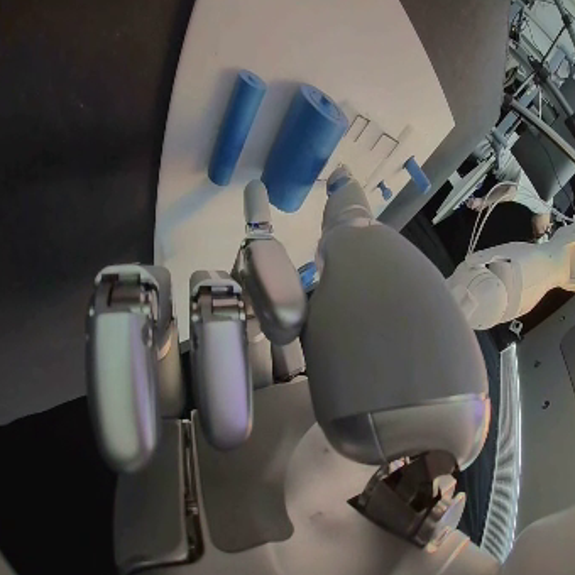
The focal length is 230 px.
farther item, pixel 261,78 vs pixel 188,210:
pixel 188,210
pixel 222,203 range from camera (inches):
6
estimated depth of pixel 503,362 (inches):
85
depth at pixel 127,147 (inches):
3
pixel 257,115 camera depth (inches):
4
